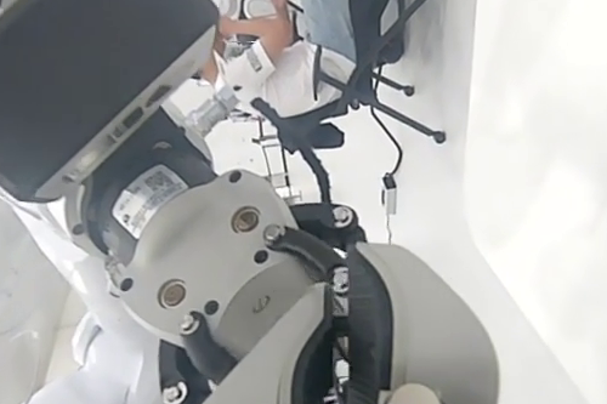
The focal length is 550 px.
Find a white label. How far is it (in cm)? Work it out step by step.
Location: (157, 186)
Edges: (121, 223), (172, 172)
Span in pixels = sqrt((172 - 121)^2 + (223 - 172)^2) = 72 px
Physical span: about 2.8 cm
Depth = focal length * physical span / span in pixels = 550 * 2.8 / 72 = 21.4 cm
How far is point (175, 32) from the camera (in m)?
0.12
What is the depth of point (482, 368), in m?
0.10
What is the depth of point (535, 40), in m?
0.34
